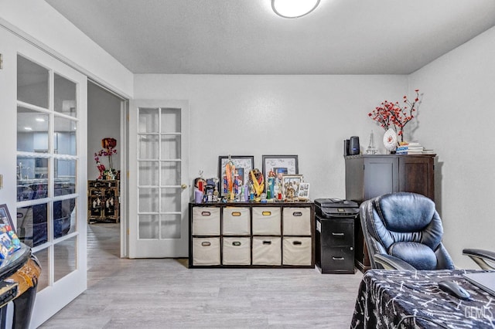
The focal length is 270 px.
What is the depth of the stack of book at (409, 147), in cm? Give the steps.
Edges: (396, 148), (423, 148)
Real size ≈ 34.0 cm
Size in the image = 423 - 396 = 27 px
Depth = focal length · real size / size in the image = 270 · 34.0 / 27 = 340.0 cm
